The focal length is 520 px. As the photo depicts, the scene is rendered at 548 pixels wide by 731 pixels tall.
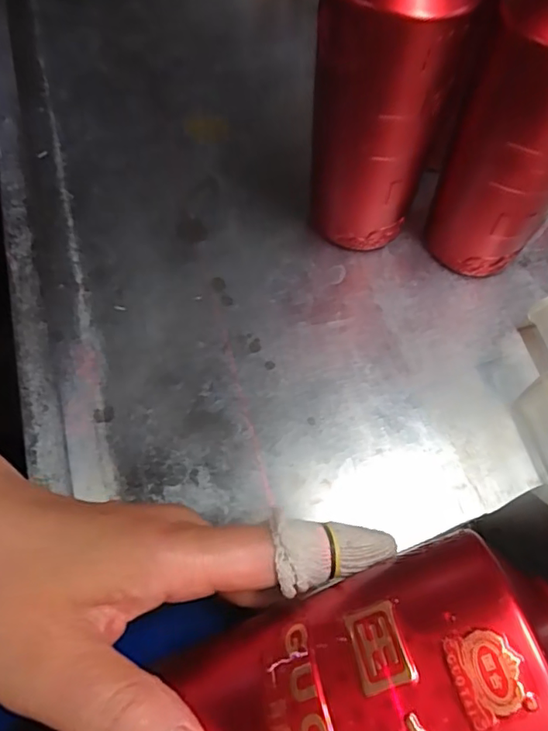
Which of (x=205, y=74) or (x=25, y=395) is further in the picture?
(x=205, y=74)

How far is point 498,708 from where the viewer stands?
14.4 centimetres

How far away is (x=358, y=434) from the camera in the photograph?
0.33 metres

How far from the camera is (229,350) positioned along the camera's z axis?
35.4 cm

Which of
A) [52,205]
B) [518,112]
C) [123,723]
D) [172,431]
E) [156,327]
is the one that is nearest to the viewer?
[123,723]

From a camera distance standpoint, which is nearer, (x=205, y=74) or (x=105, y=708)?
(x=105, y=708)

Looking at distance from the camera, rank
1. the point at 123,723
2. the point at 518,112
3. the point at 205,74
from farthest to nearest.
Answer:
the point at 205,74, the point at 518,112, the point at 123,723

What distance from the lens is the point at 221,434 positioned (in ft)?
1.08

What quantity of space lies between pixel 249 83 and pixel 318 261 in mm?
220

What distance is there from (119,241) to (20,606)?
276 millimetres

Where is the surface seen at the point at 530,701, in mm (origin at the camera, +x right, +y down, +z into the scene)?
(73, 96, 142)

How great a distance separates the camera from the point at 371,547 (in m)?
0.20

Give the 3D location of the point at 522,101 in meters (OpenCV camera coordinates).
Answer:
(0.136, -0.144, 0.263)

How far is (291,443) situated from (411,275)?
6.40 inches

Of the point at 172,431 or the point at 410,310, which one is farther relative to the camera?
the point at 410,310

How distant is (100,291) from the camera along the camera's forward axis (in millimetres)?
377

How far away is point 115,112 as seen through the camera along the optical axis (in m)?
0.46

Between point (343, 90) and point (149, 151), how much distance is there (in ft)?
0.68

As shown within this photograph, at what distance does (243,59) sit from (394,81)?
287mm

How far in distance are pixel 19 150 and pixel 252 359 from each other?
25.9 cm

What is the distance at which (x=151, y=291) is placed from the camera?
379mm

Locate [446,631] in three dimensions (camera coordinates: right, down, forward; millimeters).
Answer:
(54, 82, 157)

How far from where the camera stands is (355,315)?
1.220ft
